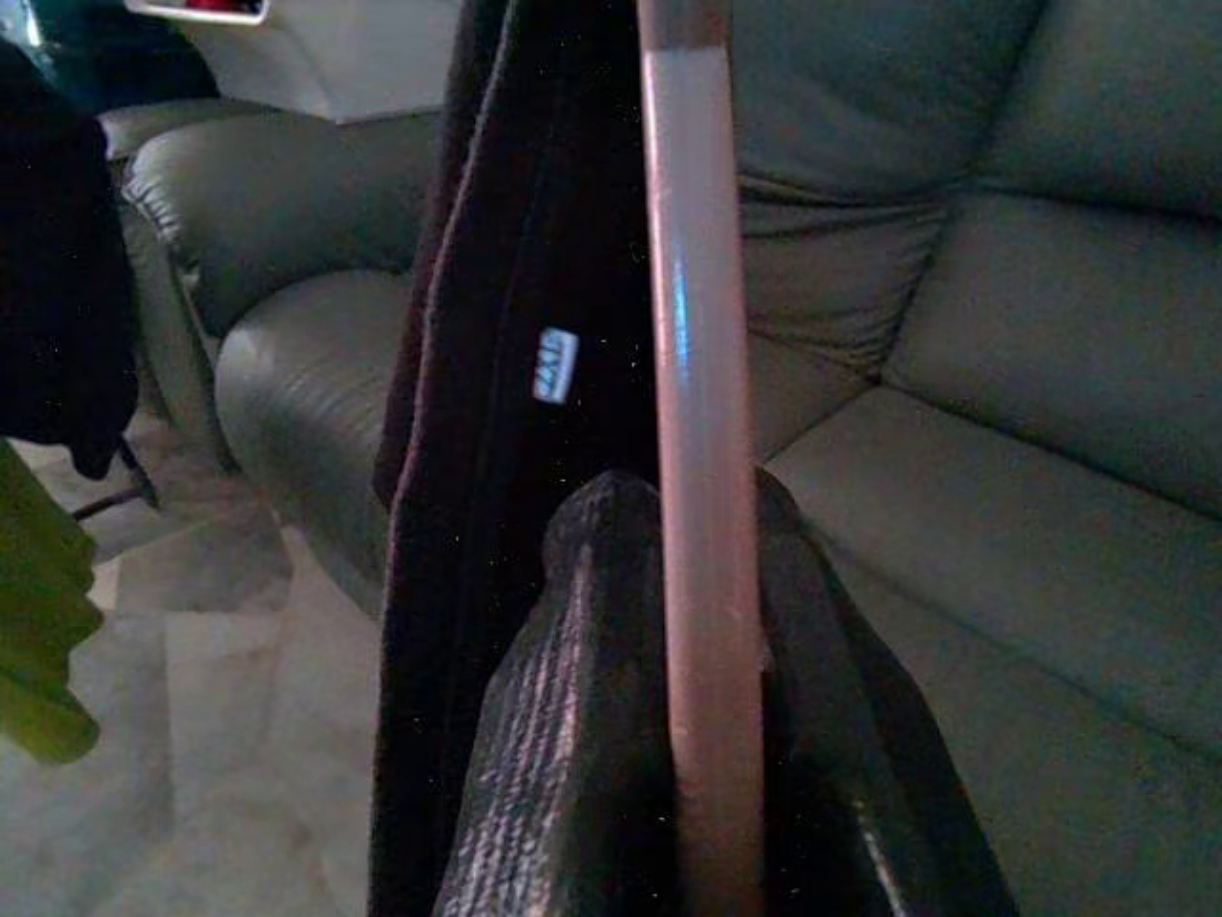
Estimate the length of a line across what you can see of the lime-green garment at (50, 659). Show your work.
Physical size ≈ 26.7 cm
Opposite edges: (50, 499), (50, 761)
Size in the image = 761 - 499 = 262 px
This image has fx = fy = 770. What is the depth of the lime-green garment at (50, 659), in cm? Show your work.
Distance = focal length · physical size / size in the image = 770 · 26.7 / 262 = 78.5 cm
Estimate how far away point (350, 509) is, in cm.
68.7
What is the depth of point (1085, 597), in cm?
57.5
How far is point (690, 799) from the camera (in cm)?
5.7
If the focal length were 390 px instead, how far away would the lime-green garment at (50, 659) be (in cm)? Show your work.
Distance = focal length · physical size / size in the image = 390 · 26.7 / 262 = 39.7 cm
